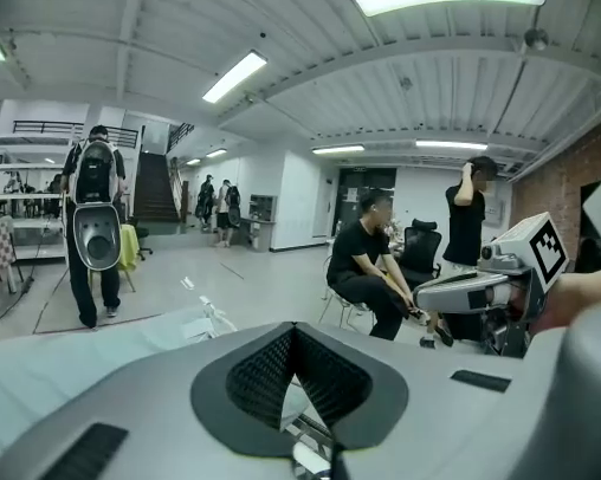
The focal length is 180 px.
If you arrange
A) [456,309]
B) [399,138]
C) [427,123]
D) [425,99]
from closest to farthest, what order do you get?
[456,309], [425,99], [427,123], [399,138]

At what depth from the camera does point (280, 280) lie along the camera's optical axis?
2621 millimetres

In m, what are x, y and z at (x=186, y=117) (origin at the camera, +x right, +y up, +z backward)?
(-2.285, 2.454, -2.754)

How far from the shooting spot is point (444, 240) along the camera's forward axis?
3763 mm

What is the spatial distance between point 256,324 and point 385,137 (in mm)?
3776

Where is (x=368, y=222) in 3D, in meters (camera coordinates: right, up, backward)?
(0.508, 0.126, -1.282)

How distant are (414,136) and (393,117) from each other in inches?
22.61

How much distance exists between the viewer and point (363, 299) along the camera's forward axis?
110.4 centimetres

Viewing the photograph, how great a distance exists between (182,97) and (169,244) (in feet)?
9.419

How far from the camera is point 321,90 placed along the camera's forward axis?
212.9cm

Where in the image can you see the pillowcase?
(63,358)

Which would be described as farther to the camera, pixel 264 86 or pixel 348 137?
pixel 348 137

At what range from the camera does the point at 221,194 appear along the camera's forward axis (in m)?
3.787

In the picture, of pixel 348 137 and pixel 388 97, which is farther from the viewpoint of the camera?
pixel 348 137

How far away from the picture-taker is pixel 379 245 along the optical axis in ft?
4.343

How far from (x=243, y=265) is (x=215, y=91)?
265.9 centimetres

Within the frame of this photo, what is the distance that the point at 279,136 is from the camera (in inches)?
152.34

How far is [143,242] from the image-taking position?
2.728 metres
